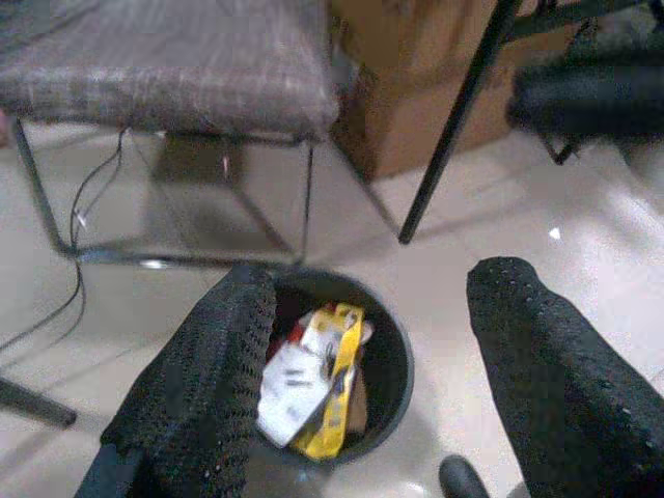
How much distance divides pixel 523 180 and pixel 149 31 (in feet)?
2.997

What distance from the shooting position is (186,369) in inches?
2.62

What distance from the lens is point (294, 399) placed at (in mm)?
577

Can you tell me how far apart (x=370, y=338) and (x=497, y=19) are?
0.477 metres

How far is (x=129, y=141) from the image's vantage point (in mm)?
960

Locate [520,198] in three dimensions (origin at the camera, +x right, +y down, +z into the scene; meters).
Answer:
(0.456, -0.121, 1.052)

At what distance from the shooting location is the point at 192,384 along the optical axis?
64 mm

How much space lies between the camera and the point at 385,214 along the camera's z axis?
3.132 ft

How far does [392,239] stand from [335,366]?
1.298 ft

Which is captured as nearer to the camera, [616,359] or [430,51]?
[616,359]

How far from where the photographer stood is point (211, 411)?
0.062m

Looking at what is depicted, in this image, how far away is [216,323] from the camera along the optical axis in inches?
2.95

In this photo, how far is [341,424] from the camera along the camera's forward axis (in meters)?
0.571

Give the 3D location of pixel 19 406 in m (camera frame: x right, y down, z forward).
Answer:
(-0.385, 0.193, 0.522)

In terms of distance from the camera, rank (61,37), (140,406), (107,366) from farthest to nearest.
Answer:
(107,366) > (61,37) > (140,406)

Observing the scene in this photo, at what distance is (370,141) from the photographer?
96.6 centimetres

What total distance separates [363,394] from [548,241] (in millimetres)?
632

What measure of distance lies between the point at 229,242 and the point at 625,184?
103.9 centimetres

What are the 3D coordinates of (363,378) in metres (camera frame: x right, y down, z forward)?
(0.043, 0.197, 0.647)

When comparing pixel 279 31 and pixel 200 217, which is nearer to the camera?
pixel 279 31

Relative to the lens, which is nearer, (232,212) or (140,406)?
(140,406)

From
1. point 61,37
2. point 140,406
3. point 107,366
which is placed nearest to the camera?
point 140,406

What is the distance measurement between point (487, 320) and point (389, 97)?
0.823 m
